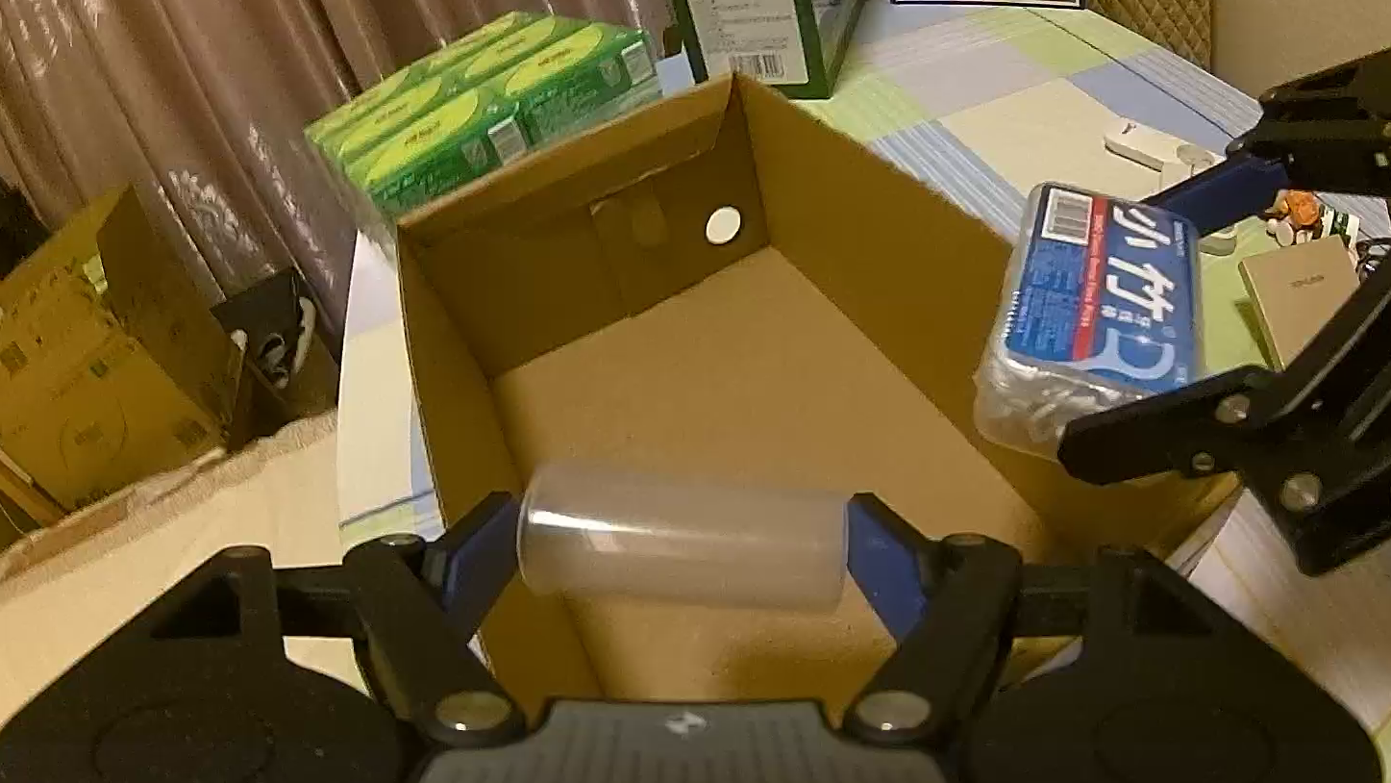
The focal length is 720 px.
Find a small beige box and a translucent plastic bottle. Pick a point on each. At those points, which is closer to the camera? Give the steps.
Small beige box: pixel (1301, 307), depth ≈ 29.0 cm
Translucent plastic bottle: pixel (683, 544), depth ≈ 14.0 cm
Compare the depths: 14.0 < 29.0
Answer: translucent plastic bottle
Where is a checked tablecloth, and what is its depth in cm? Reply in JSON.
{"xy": [1089, 76], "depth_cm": 54.6}
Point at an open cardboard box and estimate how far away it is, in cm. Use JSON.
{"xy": [897, 230], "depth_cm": 30.9}
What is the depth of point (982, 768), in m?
0.049
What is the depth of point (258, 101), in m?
1.304
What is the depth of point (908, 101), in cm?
57.4
